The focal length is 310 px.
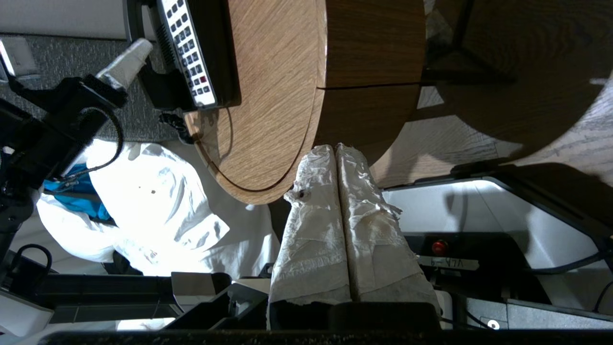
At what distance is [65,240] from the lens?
1.452 meters

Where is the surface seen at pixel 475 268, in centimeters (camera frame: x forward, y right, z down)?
(56.8, 31.9, 18.0)

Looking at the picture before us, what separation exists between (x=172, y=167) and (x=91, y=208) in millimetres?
879

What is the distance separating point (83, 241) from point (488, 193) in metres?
1.656

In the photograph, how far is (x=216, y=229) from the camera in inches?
31.04

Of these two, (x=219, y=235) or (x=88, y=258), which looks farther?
(x=88, y=258)

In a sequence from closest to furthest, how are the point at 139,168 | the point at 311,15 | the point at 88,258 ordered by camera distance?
1. the point at 311,15
2. the point at 139,168
3. the point at 88,258

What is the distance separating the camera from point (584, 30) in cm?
63.1

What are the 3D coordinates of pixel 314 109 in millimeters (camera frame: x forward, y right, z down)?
(288, 9, -59)

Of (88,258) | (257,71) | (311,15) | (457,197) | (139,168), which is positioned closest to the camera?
(311,15)

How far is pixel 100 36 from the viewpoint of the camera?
735 millimetres

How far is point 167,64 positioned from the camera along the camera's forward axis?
0.442 meters

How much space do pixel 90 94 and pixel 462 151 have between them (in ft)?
2.857

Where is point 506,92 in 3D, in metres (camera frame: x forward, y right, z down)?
(0.761, 0.506, -0.197)

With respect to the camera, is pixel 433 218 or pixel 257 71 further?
pixel 433 218

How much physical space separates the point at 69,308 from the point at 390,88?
531 millimetres

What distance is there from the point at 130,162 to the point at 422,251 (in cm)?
72.5

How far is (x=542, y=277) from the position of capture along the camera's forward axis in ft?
1.580

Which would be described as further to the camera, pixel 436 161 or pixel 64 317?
pixel 436 161

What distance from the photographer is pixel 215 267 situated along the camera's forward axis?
82.6 cm

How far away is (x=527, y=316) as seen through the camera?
343 mm

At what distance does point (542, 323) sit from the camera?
33.0cm

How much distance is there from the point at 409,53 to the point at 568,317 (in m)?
0.328
